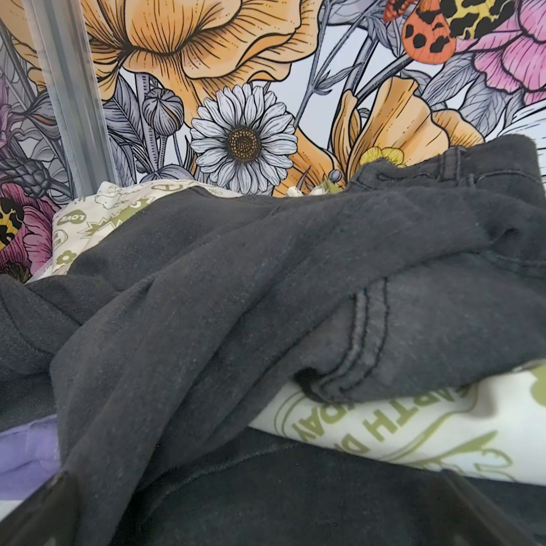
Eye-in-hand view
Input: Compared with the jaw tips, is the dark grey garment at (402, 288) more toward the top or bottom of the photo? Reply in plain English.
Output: The dark grey garment at (402, 288) is nearer the top of the photo than the jaw tips.
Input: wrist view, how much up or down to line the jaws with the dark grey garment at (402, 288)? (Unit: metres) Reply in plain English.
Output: Viewed through the wrist-mounted camera, the dark grey garment at (402, 288) is displaced vertically from the gripper's boresight by 0.039 metres up.
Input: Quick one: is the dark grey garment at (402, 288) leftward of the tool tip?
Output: No.
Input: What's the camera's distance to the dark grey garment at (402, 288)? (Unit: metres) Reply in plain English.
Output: The camera is separated from the dark grey garment at (402, 288) by 0.109 metres.
